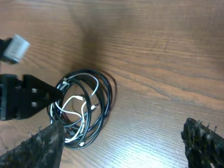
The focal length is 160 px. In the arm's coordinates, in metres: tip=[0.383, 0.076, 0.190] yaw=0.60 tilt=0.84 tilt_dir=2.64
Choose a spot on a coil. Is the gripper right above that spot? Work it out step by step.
Coil: pixel (104, 96)
Going straight down, the gripper lands at: (174, 131)
Offset right in the picture ≈ -0.135 m
Offset up in the picture ≈ 0.065 m
Picture right, in the arm's axes = (cos(yaw), sin(yaw)) = (cos(0.60), sin(0.60)) = (0.825, 0.565)
Picture up, in the arm's axes = (-sin(yaw), cos(yaw)) = (-0.565, 0.825)
Move = offset right × picture right + offset up × picture up = -0.135 × (0.825, 0.565) + 0.065 × (-0.565, 0.825) = (-0.148, -0.023) m
New position = tip + move = (0.383, 0.076) + (-0.148, -0.023) = (0.235, 0.053) m
Length of the move = √((-0.148)² + (-0.023)²) = 0.150 m
Lined up (within 0.02 m)? 0.150 ≥ 0.02, so no
